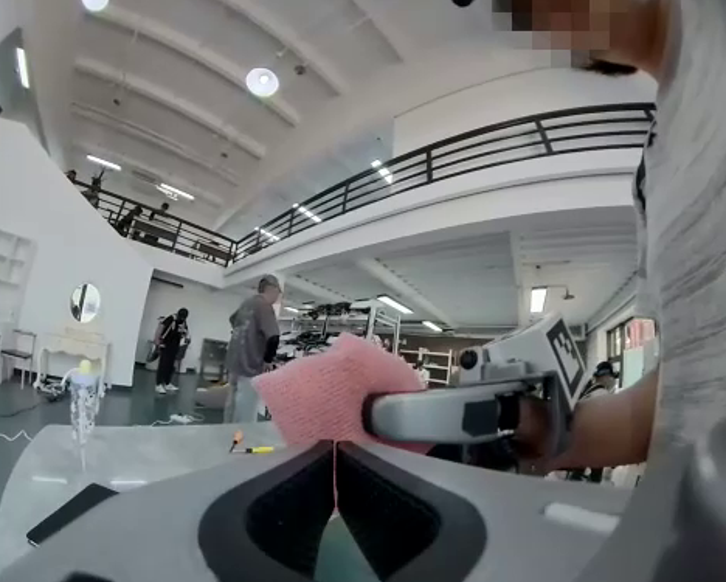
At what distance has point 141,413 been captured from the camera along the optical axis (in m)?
1.81

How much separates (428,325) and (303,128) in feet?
17.73

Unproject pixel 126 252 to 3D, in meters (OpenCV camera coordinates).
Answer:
(-3.564, -0.750, 2.571)

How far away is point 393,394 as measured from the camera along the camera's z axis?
0.12 metres

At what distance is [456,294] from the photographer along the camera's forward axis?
4.49 m

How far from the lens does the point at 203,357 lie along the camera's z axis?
4.42m

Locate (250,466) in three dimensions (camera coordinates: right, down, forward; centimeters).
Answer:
(-3.9, 6.2, 6.3)

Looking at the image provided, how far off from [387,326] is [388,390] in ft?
9.82

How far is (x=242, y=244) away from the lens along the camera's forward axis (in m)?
5.27

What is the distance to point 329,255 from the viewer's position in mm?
2990

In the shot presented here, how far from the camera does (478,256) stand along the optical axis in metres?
3.16

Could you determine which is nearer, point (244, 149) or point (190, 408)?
point (190, 408)

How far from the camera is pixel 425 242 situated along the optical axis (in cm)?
243.2

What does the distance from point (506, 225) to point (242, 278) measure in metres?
4.47

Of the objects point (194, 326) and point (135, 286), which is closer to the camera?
point (135, 286)

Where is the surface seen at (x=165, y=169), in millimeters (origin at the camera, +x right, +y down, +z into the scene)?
(-4884, -3332, 4545)

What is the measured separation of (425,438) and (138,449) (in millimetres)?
825

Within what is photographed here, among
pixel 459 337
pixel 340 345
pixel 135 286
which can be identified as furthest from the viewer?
pixel 459 337

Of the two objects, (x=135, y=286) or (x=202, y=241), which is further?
(x=202, y=241)

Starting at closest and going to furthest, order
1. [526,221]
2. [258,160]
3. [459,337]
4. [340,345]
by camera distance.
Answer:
[340,345]
[526,221]
[258,160]
[459,337]

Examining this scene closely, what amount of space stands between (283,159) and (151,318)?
14.518ft

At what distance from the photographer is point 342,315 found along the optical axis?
2.74 metres

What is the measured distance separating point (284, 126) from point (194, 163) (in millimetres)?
2450
